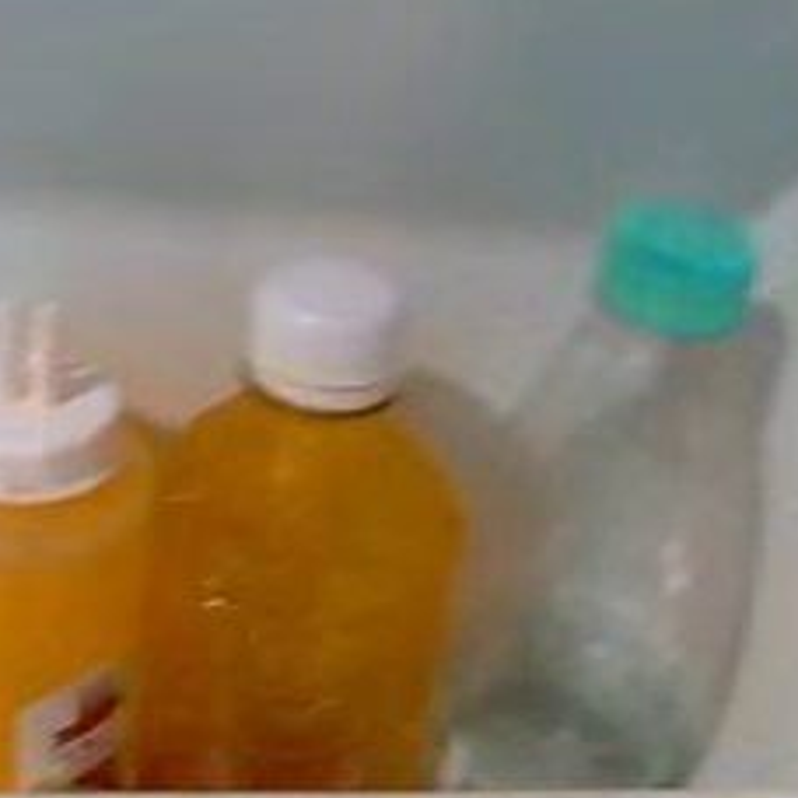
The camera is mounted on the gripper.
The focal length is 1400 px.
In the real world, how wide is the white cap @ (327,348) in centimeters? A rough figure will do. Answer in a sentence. The real-world width of the white cap @ (327,348) is close to 3 centimetres.
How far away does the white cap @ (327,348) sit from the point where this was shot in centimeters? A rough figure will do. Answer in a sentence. The estimated depth of the white cap @ (327,348) from the camera is 24 centimetres.
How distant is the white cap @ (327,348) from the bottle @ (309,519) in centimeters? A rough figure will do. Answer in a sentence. The estimated distance from the white cap @ (327,348) to the bottle @ (309,519) is 3 centimetres.
